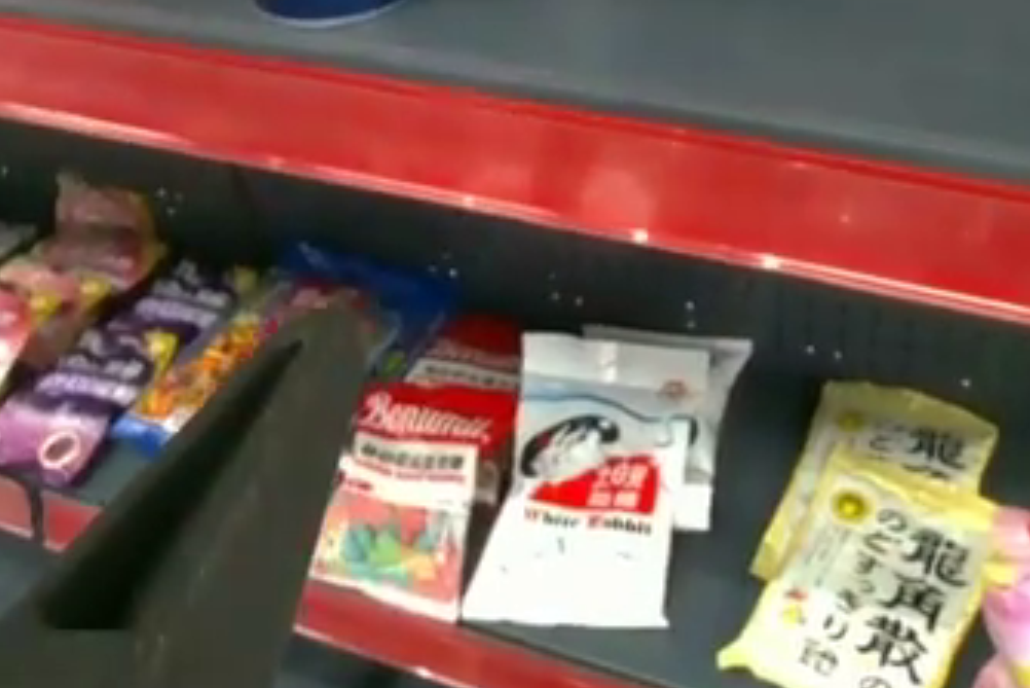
Find the true width of the white packet at pixel (x=581, y=544). Answer in mm.
~117 mm
What's the straight distance from the yellow packet at pixel (x=868, y=606) over to the white packet at pixel (x=581, y=544)? Answer in mm.
~197 mm
Guess the length of the white packet at pixel (x=581, y=544). Answer in mm.
~215 mm
what is distance of the white packet at pixel (x=581, y=544) to the camera
Answer in mm.
~698 mm
